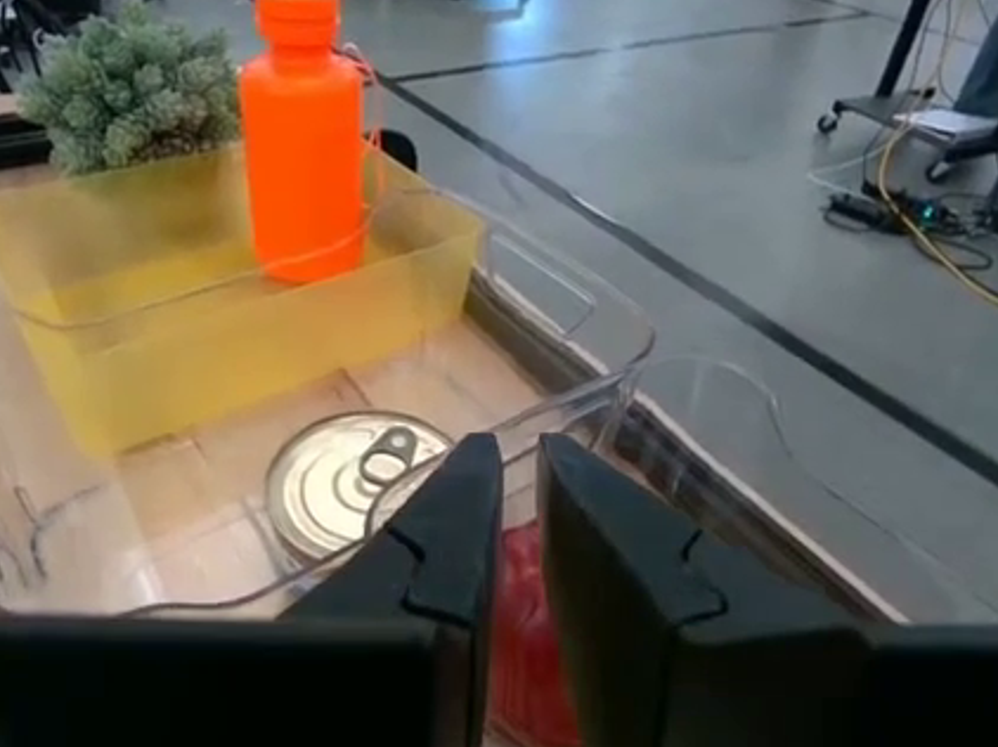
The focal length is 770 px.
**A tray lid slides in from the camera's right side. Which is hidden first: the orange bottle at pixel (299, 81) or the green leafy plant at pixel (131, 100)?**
the orange bottle

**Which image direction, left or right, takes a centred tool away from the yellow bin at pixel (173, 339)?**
right

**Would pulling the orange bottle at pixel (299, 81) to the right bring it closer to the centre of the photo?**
yes

